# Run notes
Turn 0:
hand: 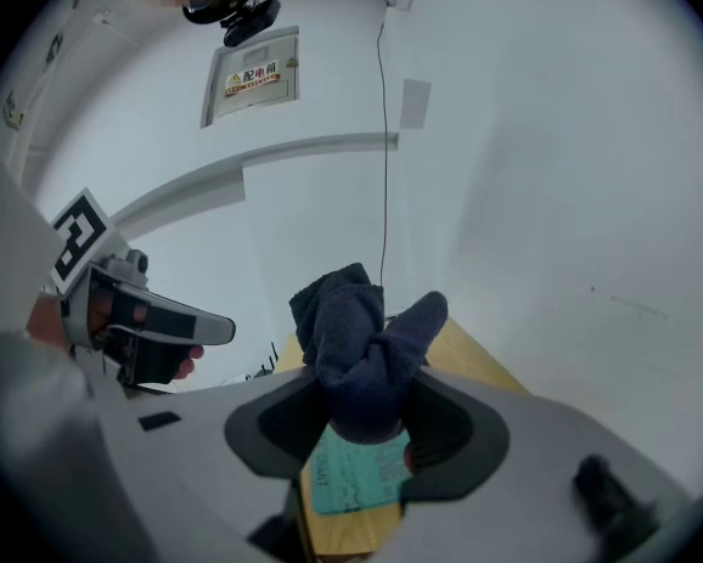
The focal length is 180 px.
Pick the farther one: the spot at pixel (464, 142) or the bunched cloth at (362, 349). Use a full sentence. Between the spot at pixel (464, 142) and the bunched cloth at (362, 349), the greater distance from the camera belongs to the spot at pixel (464, 142).
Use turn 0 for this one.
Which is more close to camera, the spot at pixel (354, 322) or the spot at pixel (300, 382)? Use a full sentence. Between the spot at pixel (354, 322) and the spot at pixel (300, 382), the lens is nearest to the spot at pixel (300, 382).
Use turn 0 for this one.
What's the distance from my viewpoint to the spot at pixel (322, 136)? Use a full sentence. In camera coordinates, the spot at pixel (322, 136) has a depth of 591 millimeters.
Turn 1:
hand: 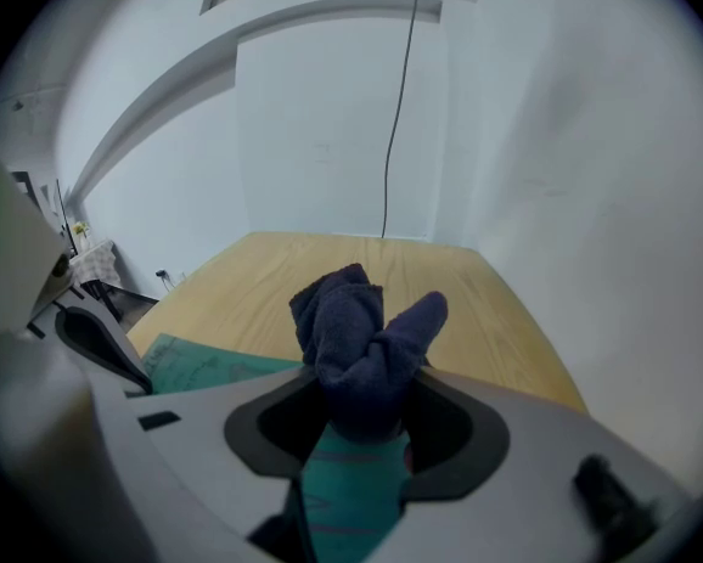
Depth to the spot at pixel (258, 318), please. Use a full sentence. Along the camera's viewing axis, the spot at pixel (258, 318) is 223 millimeters out.
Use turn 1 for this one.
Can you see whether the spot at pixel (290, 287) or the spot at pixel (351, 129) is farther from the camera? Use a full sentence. Of the two, the spot at pixel (290, 287) and the spot at pixel (351, 129), the farther is the spot at pixel (351, 129).
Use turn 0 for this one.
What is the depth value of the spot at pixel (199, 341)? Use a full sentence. From where the picture was taken, the spot at pixel (199, 341) is about 128 millimeters away.
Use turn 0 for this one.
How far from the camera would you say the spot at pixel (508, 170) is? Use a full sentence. The camera depth at the spot at pixel (508, 170) is 282 millimeters.
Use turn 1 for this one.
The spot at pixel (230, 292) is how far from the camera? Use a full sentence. The spot at pixel (230, 292) has a depth from the camera of 264 millimeters.
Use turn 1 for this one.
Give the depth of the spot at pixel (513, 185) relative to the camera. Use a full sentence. The range from the camera to the spot at pixel (513, 185) is 257 millimeters.
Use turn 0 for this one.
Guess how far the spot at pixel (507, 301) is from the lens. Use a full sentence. The spot at pixel (507, 301) lies at roughly 361 millimeters from the camera.
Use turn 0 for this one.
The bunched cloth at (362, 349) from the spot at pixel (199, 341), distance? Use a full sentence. The 3D distance between the bunched cloth at (362, 349) and the spot at pixel (199, 341) comes to 137 millimeters.
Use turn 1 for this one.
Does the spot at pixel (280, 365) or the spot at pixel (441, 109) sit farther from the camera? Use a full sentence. Of the spot at pixel (280, 365) and the spot at pixel (441, 109), the one farther from the camera is the spot at pixel (441, 109).
